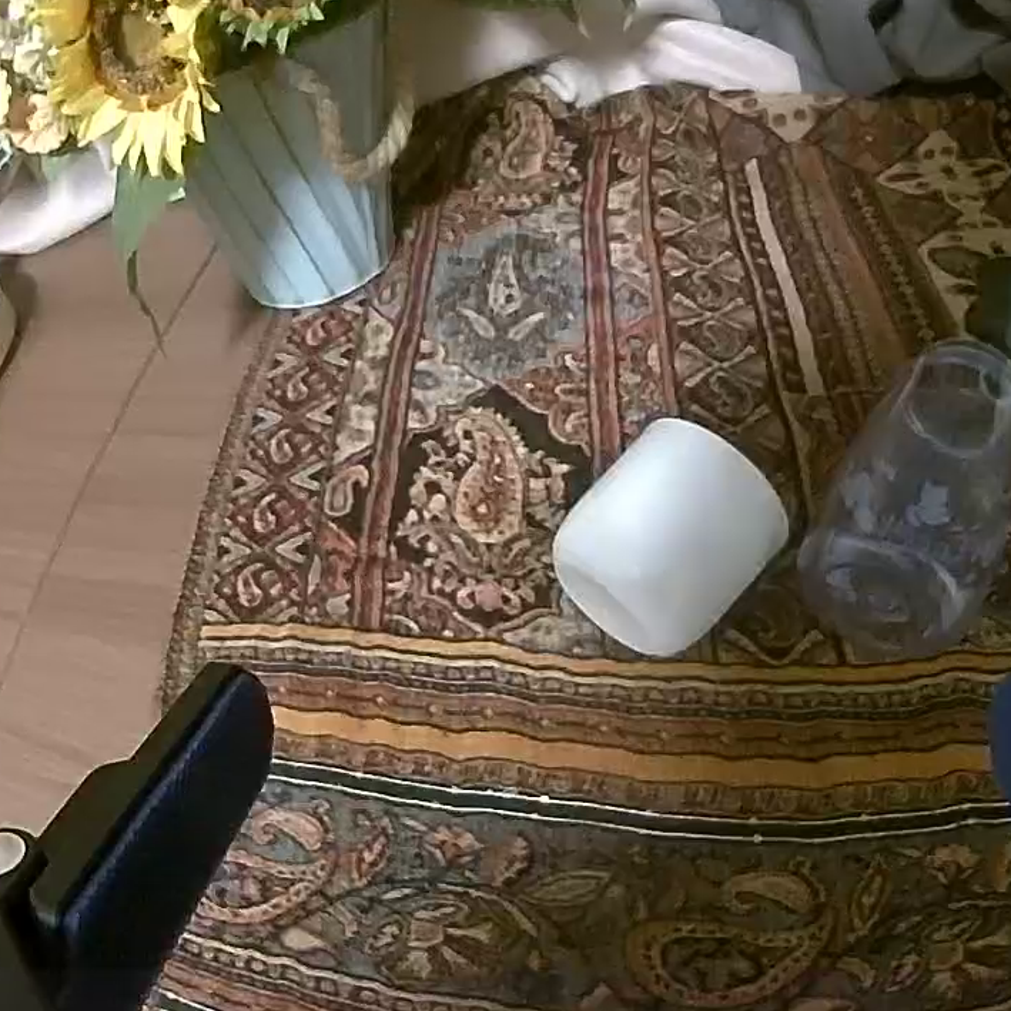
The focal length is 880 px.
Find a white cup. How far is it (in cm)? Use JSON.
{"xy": [683, 518], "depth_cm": 29.7}
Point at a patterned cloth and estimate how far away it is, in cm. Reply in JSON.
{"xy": [581, 968], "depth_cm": 24.6}
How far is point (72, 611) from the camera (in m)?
0.350
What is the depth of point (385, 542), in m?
0.368
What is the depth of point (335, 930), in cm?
25.5
